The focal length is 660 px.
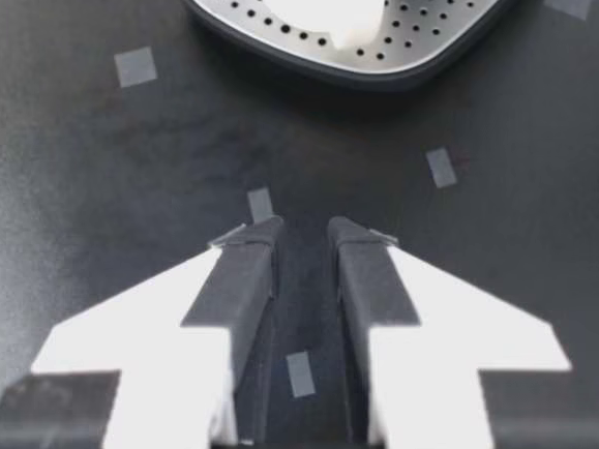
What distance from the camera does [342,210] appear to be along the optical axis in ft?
1.033

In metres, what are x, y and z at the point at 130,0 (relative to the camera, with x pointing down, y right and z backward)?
(-0.118, -0.088, -0.348)

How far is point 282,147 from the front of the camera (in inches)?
12.76

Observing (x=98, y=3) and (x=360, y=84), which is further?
(x=98, y=3)

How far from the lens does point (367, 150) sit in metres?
0.322

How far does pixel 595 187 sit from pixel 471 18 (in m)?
0.099

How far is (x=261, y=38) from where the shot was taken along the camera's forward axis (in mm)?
302

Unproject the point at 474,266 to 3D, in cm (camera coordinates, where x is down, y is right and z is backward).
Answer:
(1.9, 8.1, -30.5)

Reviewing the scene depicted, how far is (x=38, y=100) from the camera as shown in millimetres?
334

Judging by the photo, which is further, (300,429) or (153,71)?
(153,71)

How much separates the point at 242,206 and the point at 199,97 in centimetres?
6.2

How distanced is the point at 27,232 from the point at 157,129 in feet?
0.261

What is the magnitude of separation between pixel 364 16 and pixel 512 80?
10.8 centimetres

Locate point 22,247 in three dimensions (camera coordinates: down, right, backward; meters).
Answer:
(0.011, -0.132, -0.314)

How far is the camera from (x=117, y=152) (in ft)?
1.068

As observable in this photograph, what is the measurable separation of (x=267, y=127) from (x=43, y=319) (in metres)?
0.139

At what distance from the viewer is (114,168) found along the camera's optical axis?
0.323 metres

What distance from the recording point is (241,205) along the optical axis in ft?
1.039

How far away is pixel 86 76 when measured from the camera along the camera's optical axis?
1.106 ft

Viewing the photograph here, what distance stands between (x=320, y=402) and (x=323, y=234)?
7.8cm
